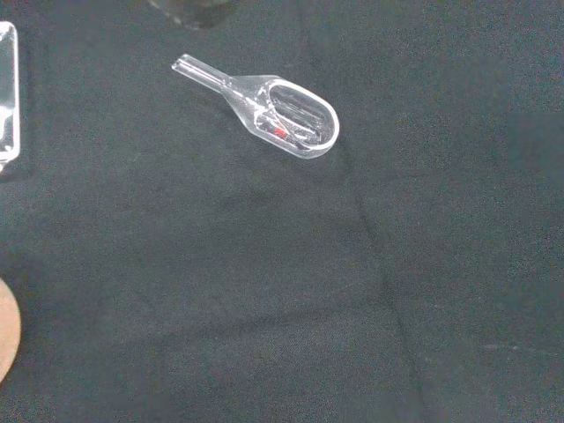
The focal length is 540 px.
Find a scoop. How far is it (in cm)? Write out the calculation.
Position in the image: (278, 110)
Edge pixels: (177, 60), (335, 139)
Size in pixels = √((335 − 177)² + (139 − 60)²) = 177 px
Real size ≈ 10.7 cm
Depth = focal length × real size ÷ size in pixels = 540 × 10.7 ÷ 177 = 32.6 cm
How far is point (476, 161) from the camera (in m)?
0.328
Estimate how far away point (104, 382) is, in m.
0.251
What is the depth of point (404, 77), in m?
0.350
